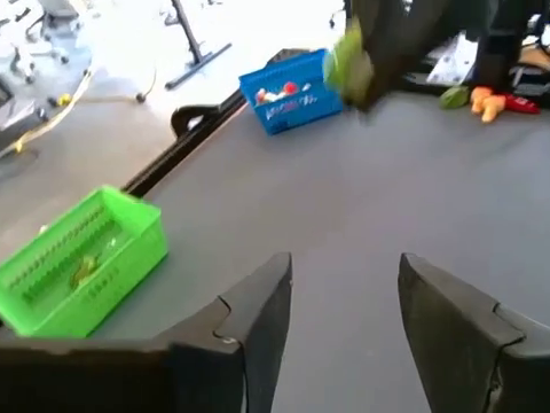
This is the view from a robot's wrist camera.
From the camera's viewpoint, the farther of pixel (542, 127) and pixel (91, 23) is pixel (91, 23).
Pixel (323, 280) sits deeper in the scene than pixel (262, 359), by 28 cm.
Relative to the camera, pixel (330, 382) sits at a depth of 28 cm.
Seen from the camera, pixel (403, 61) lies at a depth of 17 cm.
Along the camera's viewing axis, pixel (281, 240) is 40 cm out.
